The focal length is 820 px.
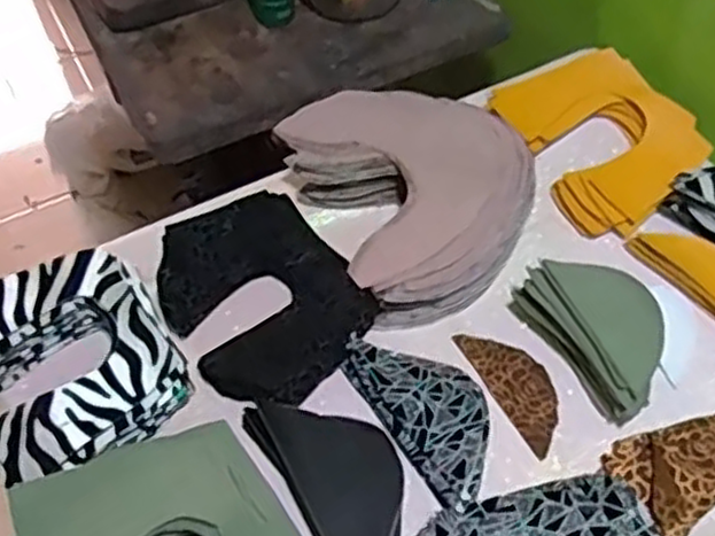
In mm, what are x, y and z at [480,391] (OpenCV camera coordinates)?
(89, 89, 591)

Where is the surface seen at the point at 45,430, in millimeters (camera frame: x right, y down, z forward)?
(-199, 104, 536)

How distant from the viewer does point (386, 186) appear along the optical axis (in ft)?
2.21

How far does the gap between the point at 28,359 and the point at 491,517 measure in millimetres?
349

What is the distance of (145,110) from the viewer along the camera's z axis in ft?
2.51

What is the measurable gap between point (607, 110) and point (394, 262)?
26.3 cm

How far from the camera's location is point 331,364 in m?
0.59

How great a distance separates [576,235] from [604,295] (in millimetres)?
115

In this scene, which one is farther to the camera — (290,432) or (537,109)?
(537,109)

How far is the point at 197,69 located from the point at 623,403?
1.655 feet

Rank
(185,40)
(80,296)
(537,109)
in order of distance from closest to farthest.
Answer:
(80,296) < (537,109) < (185,40)

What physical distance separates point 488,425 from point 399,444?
0.208 feet

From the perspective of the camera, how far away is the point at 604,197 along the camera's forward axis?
0.67 meters

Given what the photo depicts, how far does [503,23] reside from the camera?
82.8 centimetres

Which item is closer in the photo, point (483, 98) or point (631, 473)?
point (631, 473)

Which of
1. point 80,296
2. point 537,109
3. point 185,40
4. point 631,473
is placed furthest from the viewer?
point 185,40

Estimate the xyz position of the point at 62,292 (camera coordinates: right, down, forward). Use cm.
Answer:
(-20.9, 1.7, 59.4)

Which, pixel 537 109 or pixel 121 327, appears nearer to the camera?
pixel 121 327

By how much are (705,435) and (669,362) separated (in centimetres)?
7.2

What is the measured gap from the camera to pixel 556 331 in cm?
60.9

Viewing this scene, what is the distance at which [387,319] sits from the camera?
63.0 centimetres

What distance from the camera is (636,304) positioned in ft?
1.87

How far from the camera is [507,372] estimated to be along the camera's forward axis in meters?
0.61
